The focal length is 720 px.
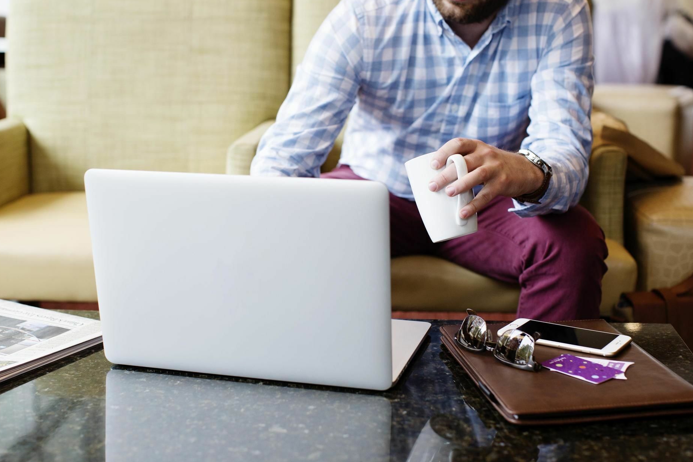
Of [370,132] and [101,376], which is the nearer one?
[101,376]

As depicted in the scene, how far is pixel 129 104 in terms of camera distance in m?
1.88

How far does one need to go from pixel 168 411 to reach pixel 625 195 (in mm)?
1249

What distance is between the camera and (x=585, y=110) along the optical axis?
4.33 ft

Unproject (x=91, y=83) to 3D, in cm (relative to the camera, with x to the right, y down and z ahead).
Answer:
(-67, -39, 189)

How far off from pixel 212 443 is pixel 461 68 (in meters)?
0.94

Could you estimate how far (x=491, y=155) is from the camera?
37.9 inches

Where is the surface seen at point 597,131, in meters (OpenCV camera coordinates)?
(0.55, -0.22, 1.57)

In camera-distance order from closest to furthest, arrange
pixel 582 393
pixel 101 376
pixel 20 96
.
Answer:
pixel 582 393 < pixel 101 376 < pixel 20 96

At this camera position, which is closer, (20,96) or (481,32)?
(481,32)

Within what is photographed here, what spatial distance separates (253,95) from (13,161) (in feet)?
2.06

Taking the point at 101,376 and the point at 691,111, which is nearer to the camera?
the point at 101,376

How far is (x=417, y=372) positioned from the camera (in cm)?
83

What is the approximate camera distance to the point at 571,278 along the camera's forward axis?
47.9 inches

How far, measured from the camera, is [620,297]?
142cm

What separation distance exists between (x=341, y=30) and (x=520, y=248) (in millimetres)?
528

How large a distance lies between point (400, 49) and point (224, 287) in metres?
0.78

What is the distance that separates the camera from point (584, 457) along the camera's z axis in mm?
640

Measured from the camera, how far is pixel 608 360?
0.79m

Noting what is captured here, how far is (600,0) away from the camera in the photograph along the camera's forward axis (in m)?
4.77

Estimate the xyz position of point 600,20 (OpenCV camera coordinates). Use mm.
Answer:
(1639, -1363, 4636)

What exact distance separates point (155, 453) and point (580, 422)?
0.40 m

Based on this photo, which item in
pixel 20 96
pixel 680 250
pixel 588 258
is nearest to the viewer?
pixel 588 258
